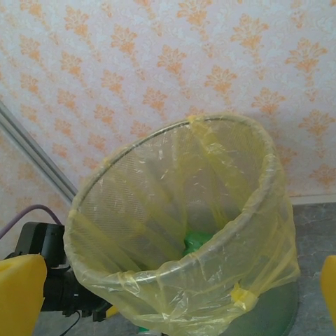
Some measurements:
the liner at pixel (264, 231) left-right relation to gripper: Right
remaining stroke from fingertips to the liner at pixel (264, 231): 112 mm
